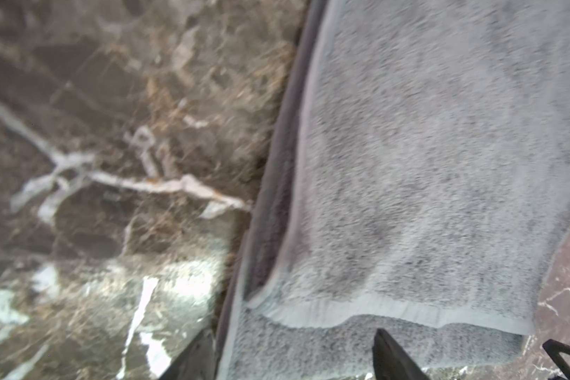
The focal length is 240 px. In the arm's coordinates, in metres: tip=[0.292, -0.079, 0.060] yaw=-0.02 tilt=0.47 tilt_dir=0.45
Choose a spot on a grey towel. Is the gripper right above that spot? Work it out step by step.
Grey towel: pixel (467, 111)
Going straight down, the gripper lands at: (257, 286)
Offset right in the picture ≈ 0.154 m
Offset up in the picture ≈ 0.093 m
Picture right, in the arm's axes = (cos(yaw), sin(yaw)) = (cos(-0.02), sin(-0.02)) = (1.000, -0.020)
Picture up, in the arm's axes = (-sin(yaw), cos(yaw)) = (0.020, 1.000)
Move = offset right × picture right + offset up × picture up = 0.154 × (1.000, -0.020) + 0.093 × (0.020, 1.000) = (0.156, 0.090) m
Goal = tip + move = (0.292, -0.079) + (0.156, 0.090) = (0.448, 0.011) m
Length of the move = √(0.156² + 0.090²) = 0.180 m
Lined up (within 0.02 m)? 0.180 ≥ 0.02, so no
